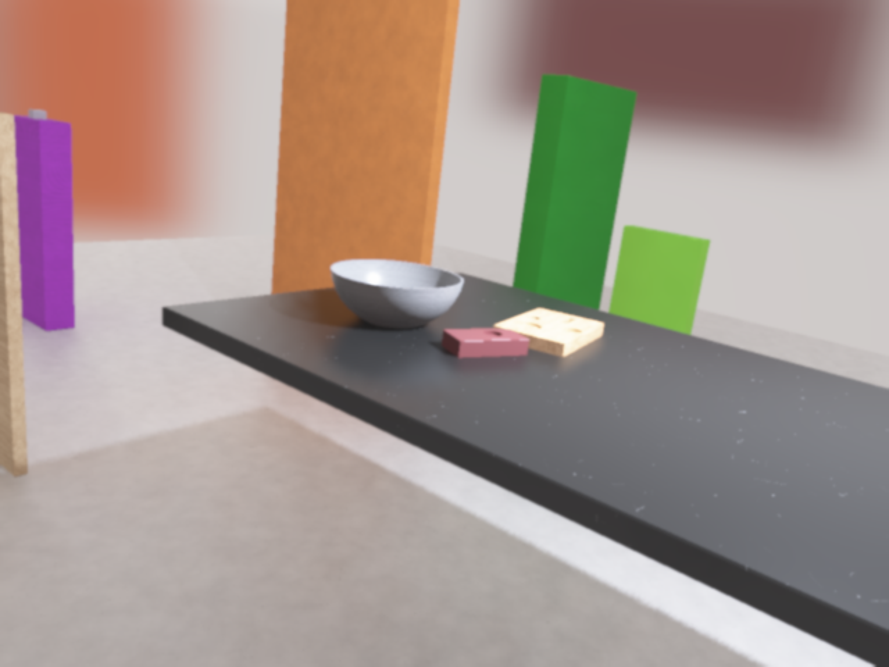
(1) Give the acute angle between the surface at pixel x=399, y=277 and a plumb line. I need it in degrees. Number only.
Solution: 23
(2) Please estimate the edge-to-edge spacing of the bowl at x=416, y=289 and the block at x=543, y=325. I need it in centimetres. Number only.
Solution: 6.8
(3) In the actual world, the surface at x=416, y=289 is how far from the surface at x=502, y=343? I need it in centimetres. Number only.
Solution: 13.8
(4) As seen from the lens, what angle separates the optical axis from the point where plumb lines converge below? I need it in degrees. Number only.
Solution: 75
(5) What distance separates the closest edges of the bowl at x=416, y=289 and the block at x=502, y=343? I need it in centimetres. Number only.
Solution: 4.3
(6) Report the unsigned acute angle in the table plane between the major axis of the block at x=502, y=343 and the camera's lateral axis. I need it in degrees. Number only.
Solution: 26
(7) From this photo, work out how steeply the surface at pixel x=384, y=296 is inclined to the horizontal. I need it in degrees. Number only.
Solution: 73
